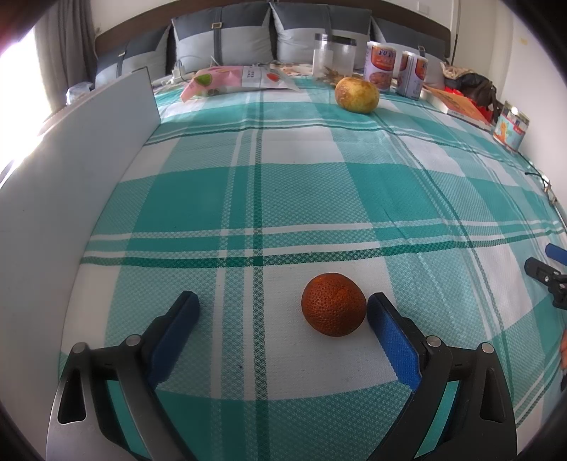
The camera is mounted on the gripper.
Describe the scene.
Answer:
A table with a green and white checked cloth has a round, brownish-orange object on it, near dark gripper fingers. Farther back are a yellow-orange fruit, a pink packet, a clear jar and two mugs. Grey cushions are lined up behind the table.
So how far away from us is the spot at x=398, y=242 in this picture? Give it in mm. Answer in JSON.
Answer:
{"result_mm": 134}
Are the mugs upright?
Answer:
Yes, both mugs are standing upright.
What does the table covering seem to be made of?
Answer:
It seems to be made of woven fabric.
